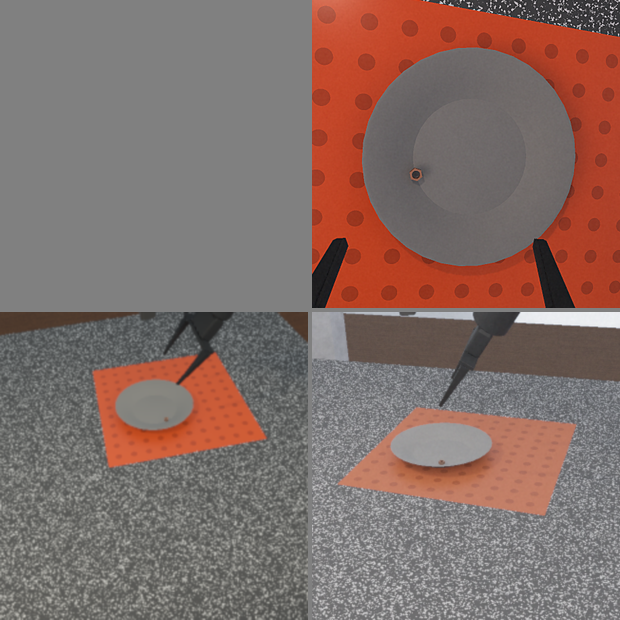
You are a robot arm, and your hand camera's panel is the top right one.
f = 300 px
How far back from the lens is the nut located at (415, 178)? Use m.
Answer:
0.255 m.
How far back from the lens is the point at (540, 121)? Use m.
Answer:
0.274 m.
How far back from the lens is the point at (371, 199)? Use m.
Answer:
0.237 m.
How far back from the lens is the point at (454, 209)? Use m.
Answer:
0.271 m.
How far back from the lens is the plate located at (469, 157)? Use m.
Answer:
0.270 m.
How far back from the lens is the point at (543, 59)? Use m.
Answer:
0.283 m.
